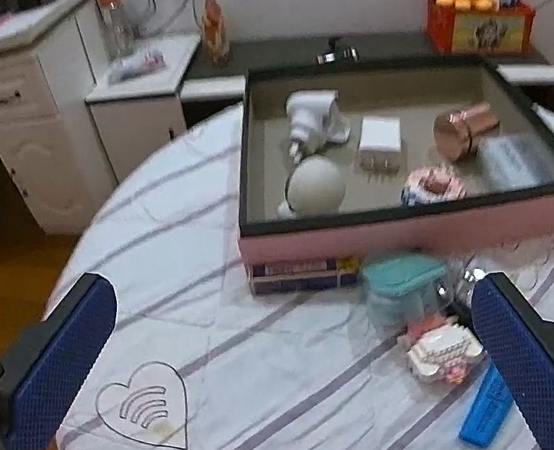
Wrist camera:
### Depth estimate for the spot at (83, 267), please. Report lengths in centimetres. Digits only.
34.5

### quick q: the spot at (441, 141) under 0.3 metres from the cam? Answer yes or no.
No

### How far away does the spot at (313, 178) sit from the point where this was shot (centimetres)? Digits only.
30.0

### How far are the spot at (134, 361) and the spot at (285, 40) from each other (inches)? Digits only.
51.0

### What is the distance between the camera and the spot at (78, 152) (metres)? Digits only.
1.149

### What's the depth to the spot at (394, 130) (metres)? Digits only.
0.396

